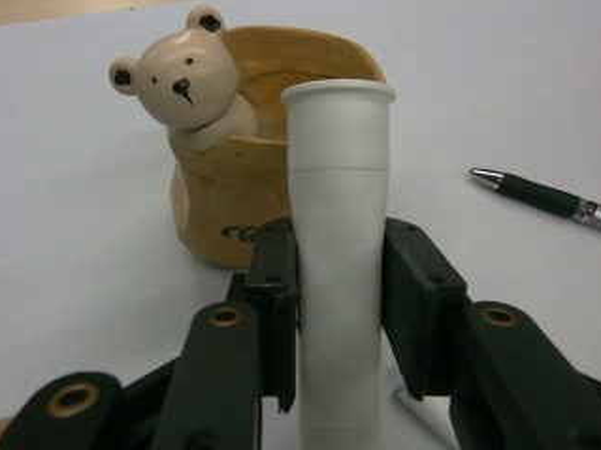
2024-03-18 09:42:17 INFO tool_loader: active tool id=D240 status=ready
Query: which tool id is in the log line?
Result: D240
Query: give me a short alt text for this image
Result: Gripper holding white tube near bear pot
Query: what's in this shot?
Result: A black gripper holds a white tube upright on a pale tabletop, with a tan pot with a bear figure behind it and a dark pen off to the right.
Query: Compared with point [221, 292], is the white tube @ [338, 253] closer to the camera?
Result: yes
